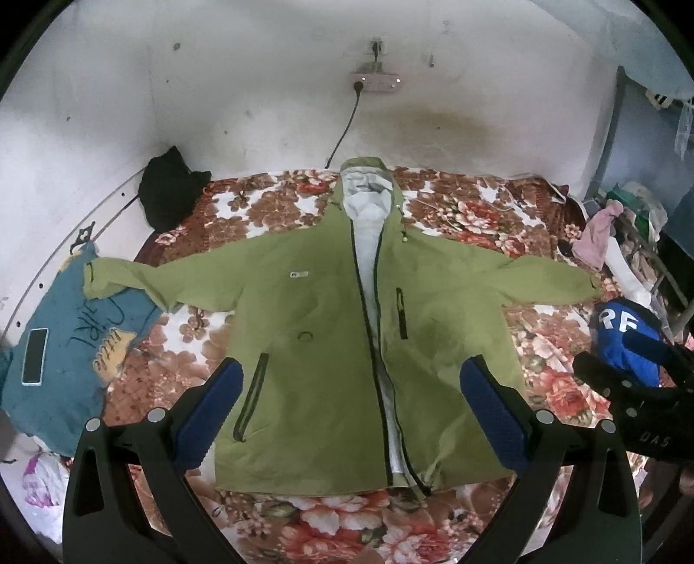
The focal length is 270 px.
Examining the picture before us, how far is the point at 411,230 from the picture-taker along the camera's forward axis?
82.1 cm

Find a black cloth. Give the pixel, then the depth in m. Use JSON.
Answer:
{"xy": [169, 190], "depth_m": 0.802}

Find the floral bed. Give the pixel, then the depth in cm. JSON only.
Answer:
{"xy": [555, 347], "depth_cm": 51.6}

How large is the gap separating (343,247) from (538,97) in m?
1.050

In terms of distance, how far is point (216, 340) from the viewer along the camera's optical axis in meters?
0.553

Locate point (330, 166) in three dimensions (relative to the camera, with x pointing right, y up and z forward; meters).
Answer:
(-0.090, 0.508, 1.038)

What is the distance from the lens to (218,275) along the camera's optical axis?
670mm

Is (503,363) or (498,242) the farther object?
(498,242)

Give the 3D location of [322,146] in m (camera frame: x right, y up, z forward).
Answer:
(-0.118, 0.573, 0.971)

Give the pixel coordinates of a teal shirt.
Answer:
(65, 347)

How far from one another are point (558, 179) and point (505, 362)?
106.9 centimetres

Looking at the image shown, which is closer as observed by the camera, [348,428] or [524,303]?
[348,428]

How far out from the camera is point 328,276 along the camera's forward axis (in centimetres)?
68.1

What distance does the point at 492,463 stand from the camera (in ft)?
1.100

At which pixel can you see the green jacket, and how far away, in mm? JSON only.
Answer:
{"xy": [330, 339], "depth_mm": 549}

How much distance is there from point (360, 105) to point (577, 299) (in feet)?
3.383

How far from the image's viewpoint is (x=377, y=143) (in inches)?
37.55

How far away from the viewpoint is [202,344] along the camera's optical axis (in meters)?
0.542

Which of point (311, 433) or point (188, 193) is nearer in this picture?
point (311, 433)

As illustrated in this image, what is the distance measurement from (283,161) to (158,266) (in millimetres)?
658

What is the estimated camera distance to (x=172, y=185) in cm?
80.9
